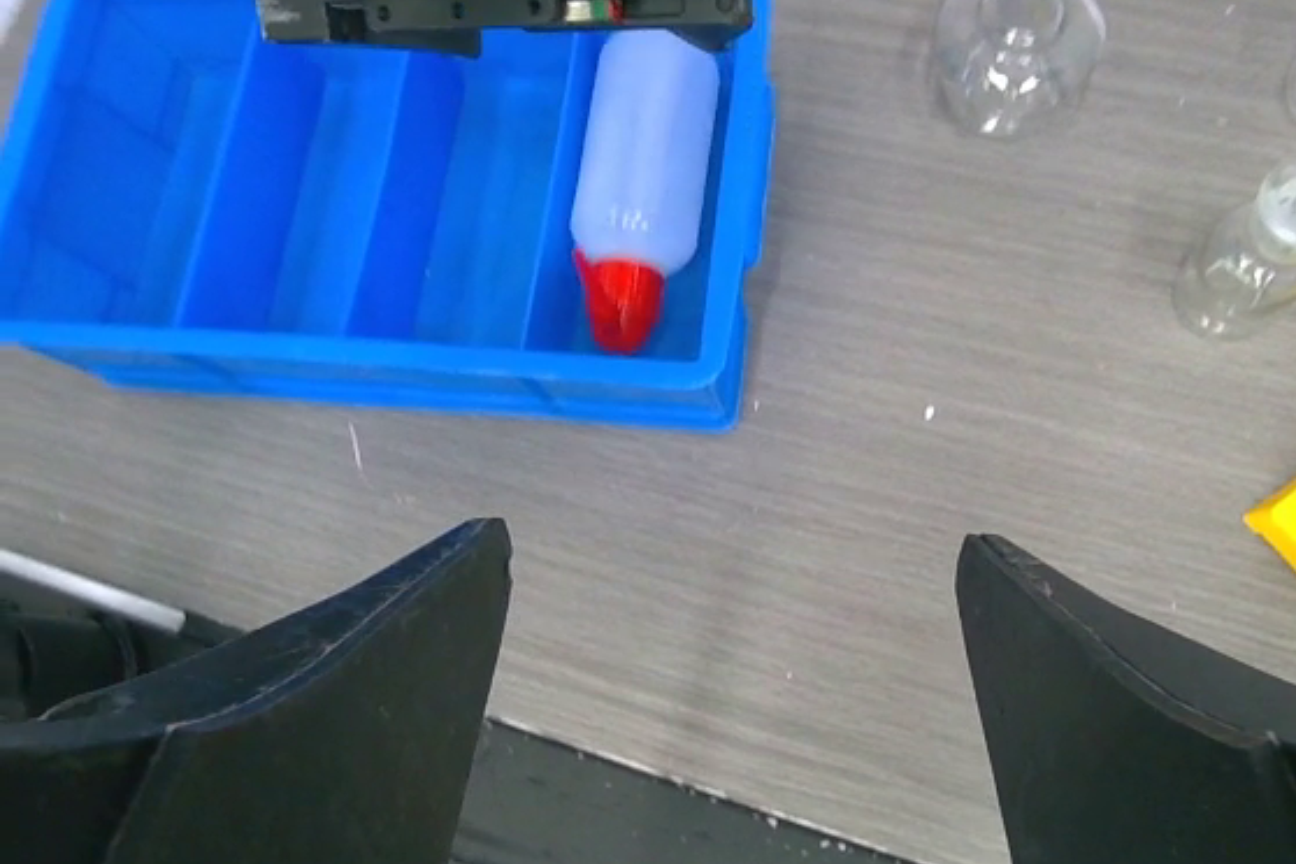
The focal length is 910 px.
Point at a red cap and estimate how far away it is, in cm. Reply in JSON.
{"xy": [621, 289], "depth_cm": 39.9}
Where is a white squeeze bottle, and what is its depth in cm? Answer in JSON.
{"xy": [653, 114], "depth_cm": 40.7}
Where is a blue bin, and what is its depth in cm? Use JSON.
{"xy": [240, 214], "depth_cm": 43.9}
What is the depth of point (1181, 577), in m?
0.391
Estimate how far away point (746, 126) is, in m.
0.373
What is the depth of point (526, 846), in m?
0.393
